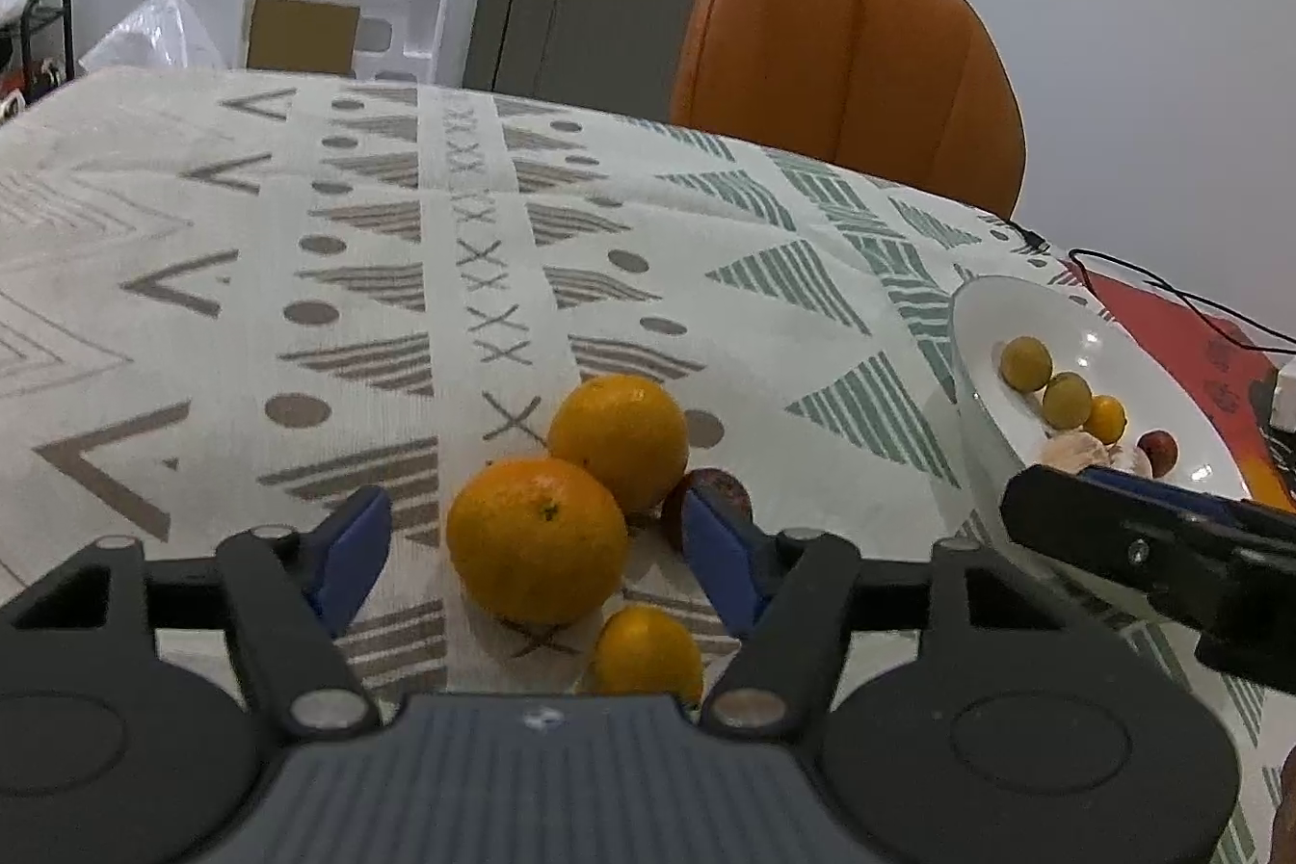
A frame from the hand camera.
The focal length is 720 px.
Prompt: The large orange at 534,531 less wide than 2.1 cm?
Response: No

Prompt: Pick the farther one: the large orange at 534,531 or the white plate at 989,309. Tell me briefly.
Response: The white plate sits farther back.

